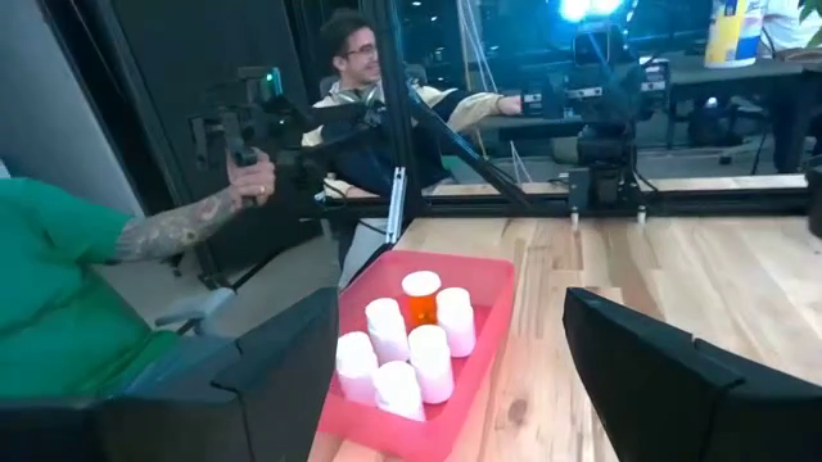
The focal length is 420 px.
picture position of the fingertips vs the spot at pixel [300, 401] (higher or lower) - Higher.
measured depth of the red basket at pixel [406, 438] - 344 millimetres.
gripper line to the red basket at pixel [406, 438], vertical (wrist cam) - Down: 225 millimetres.
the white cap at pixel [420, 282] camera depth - 499 millimetres.
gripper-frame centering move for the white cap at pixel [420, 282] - Left: 6 millimetres; down: 176 millimetres.
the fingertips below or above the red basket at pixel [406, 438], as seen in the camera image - Above.
